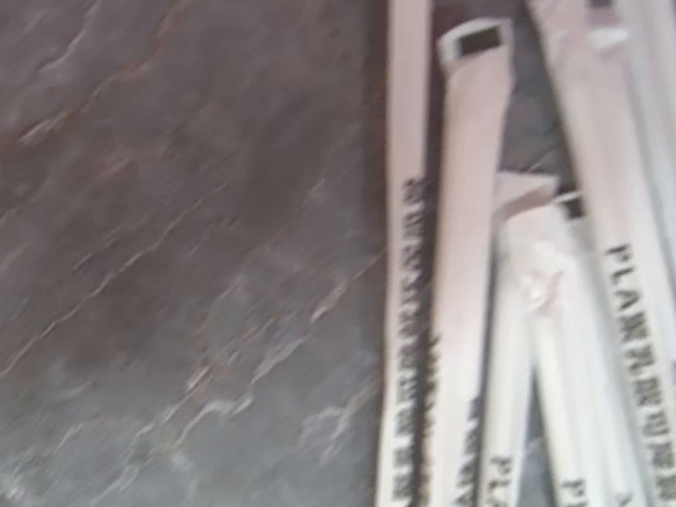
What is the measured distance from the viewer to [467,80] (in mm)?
173

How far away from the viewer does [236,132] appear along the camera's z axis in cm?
16.2

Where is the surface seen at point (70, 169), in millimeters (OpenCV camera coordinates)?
(-69, -21, 154)

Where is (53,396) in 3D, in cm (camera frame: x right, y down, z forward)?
(-7.4, 3.5, 15.0)

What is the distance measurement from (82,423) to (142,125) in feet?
0.24

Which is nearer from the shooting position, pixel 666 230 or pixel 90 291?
pixel 90 291

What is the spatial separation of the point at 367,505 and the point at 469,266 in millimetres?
63

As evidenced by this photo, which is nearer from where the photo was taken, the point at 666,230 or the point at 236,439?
the point at 236,439

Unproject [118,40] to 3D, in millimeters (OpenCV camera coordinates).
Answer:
(-57, -51, 157)

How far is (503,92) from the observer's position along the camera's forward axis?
0.17m

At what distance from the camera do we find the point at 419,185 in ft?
0.56

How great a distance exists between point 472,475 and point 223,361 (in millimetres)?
70

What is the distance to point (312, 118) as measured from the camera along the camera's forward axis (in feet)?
0.54

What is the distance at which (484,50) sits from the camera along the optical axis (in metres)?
0.17

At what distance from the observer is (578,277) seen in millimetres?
175

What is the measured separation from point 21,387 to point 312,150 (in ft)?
0.31

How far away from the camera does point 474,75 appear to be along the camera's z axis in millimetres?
173

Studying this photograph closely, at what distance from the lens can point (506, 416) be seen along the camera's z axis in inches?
6.74

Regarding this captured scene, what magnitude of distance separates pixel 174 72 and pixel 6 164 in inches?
1.93

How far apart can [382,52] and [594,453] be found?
11.0 centimetres
